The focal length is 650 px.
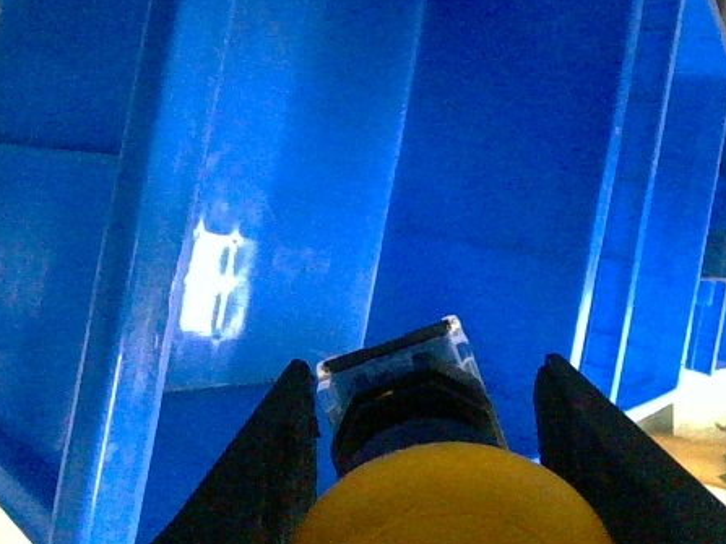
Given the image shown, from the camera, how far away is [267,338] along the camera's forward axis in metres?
0.417

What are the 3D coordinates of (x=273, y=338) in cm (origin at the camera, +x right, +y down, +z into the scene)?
(-5.8, 4.3, 42.1)

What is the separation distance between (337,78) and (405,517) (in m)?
0.388

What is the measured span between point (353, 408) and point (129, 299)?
0.070m

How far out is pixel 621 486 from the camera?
71mm

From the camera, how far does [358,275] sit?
47.3 cm

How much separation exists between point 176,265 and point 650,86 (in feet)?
1.567

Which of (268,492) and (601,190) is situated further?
(601,190)

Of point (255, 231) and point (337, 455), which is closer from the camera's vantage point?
point (337, 455)

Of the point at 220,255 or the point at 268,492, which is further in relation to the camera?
the point at 220,255

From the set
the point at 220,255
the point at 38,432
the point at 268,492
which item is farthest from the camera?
the point at 220,255

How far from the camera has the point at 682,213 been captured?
77.2 cm

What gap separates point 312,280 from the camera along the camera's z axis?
0.439 meters

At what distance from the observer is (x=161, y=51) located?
0.139 meters

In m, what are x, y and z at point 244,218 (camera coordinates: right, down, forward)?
(-0.071, -0.032, 0.389)

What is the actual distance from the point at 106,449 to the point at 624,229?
1.521 feet

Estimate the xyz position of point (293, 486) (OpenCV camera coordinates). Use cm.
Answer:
(-0.8, 2.5, 7.6)

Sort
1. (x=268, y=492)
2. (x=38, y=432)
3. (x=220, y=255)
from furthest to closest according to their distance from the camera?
(x=220, y=255), (x=38, y=432), (x=268, y=492)

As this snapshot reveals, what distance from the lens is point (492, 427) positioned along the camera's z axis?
0.097 meters

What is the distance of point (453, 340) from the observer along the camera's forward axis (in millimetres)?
107

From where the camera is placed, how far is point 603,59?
0.393 metres

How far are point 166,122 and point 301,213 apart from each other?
28.1 cm

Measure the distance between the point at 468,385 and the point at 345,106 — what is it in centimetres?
36.0
